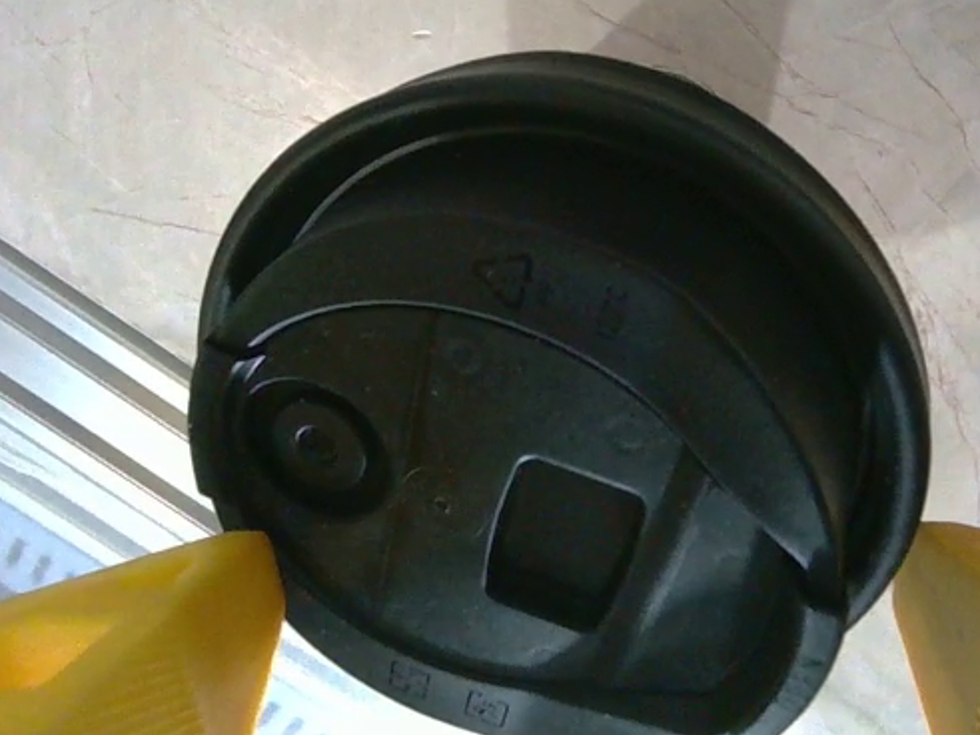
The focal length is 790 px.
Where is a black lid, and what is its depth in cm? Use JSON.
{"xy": [557, 378], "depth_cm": 7.4}
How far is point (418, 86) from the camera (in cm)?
7.7
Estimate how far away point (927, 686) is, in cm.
8.7
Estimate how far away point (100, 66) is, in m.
0.208
